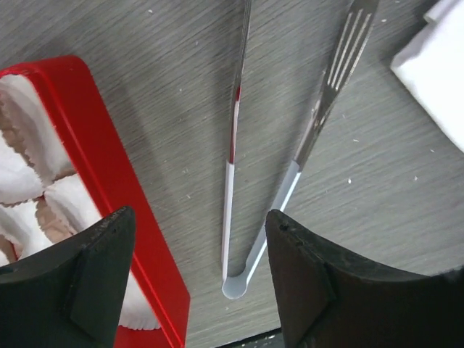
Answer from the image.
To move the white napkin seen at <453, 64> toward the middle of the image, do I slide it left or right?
Left.

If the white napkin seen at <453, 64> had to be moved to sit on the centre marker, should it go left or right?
Left.

